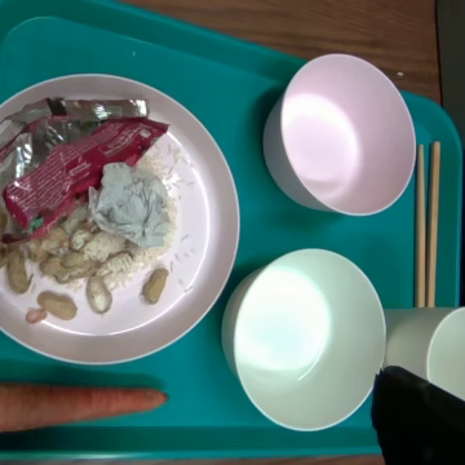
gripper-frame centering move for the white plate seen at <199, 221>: right 1.9 cm, down 5.4 cm
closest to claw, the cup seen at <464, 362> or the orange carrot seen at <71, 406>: the orange carrot
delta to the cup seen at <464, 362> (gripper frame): right 20.8 cm, down 14.1 cm, forward 15.6 cm
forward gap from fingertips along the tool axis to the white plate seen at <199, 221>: 20.6 cm
